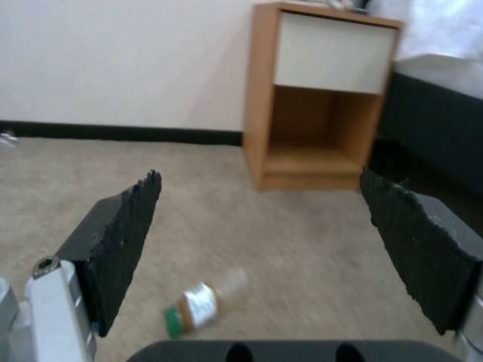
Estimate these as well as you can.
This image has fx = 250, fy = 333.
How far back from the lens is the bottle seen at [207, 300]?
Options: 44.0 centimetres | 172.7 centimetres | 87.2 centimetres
44.0 centimetres
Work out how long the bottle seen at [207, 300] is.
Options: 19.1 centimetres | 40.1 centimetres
19.1 centimetres
